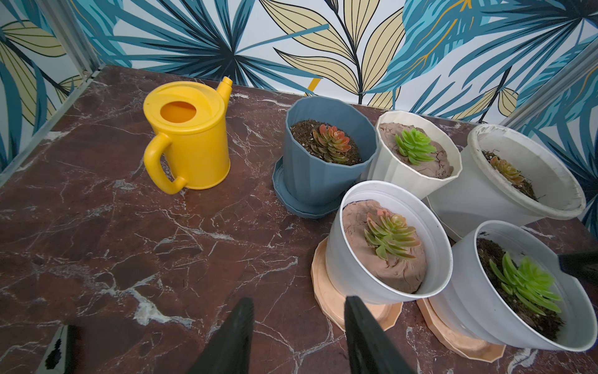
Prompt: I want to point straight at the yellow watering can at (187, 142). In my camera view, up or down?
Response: Head up to aim at the yellow watering can at (187, 142).

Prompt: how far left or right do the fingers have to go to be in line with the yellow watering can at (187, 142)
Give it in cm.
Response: 14.0 centimeters to the left to line up with the yellow watering can at (187, 142).

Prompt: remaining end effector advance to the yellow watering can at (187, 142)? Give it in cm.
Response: Close to 19.7 centimeters.

